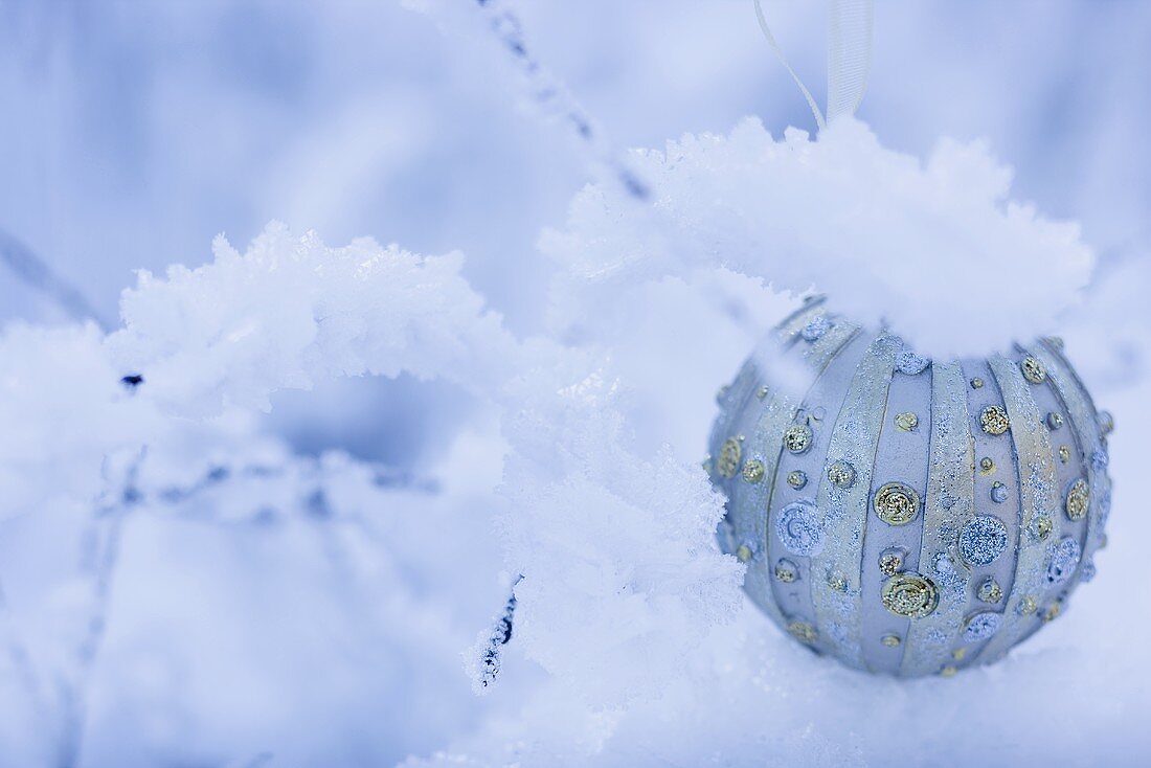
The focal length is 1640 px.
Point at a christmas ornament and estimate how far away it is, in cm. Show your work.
Position in the image: (909, 495)
Edges: (705, 465), (1103, 523)
Span in the image = √((1103 − 705)² + (523 − 465)²) = 402 px
True span ≈ 8.0 cm
Depth = focal length × true span ÷ span in the image = 1640 × 8.0 ÷ 402 = 32.6 cm
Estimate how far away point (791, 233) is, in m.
0.297
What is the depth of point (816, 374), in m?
0.333
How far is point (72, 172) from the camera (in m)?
0.419
